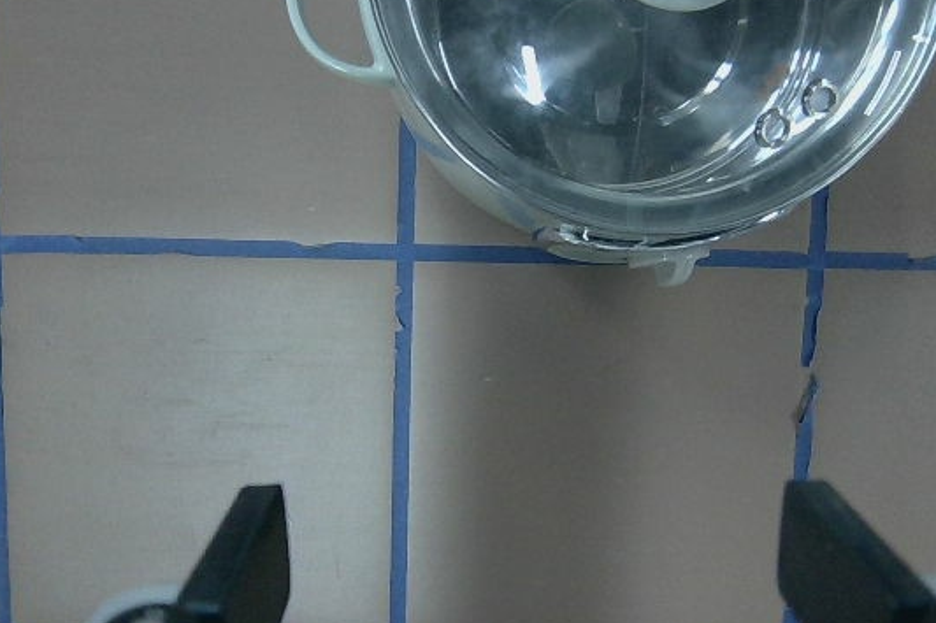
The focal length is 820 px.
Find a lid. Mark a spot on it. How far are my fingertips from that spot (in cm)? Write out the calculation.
Where the fingertips would meet: pixel (531, 507), depth ≈ 15.9 cm
Lid: pixel (643, 121), depth ≈ 38.6 cm
Forward = object depth - fingertip depth = 38.6 - 15.9 = 22.7 cm
Right of the fingertips ≈ 6.9 cm
Down from the fingertips ≈ -12.6 cm
Total distance = √(forward² + right² + down²) = √(22.7² + 6.9² + (-12.6)²) = 26.9 cm
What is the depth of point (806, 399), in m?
0.487
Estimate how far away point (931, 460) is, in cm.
49.1
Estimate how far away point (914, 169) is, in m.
0.475
